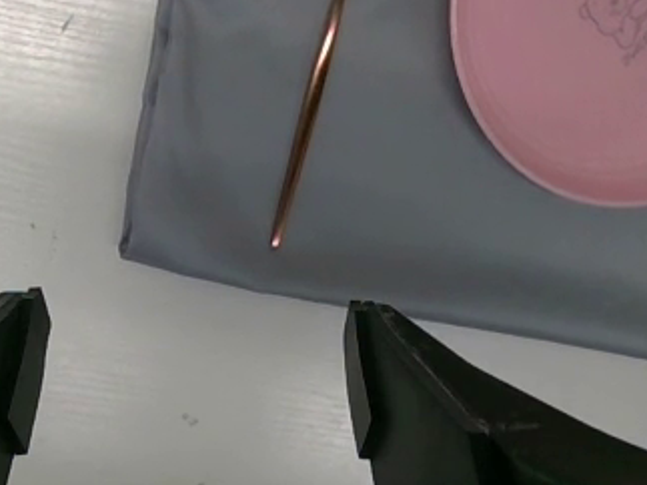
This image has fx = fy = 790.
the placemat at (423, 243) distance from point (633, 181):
11.4cm
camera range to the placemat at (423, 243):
42.0cm
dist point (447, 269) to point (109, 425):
19.6cm
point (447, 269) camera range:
42.7cm
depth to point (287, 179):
39.4cm
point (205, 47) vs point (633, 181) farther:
point (633, 181)
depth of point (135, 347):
39.9cm
